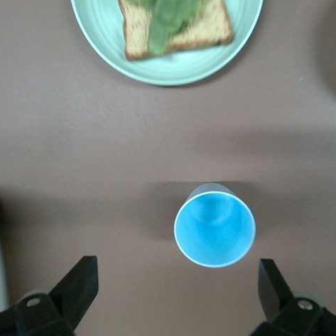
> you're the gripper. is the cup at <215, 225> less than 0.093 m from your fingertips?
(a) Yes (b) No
b
